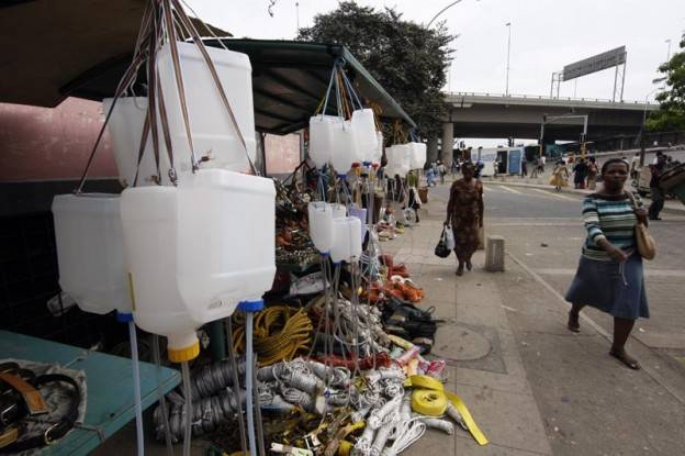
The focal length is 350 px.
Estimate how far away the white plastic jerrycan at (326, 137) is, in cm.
216.4
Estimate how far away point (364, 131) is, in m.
2.34
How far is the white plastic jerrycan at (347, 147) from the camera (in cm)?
217.6
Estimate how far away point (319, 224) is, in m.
2.27
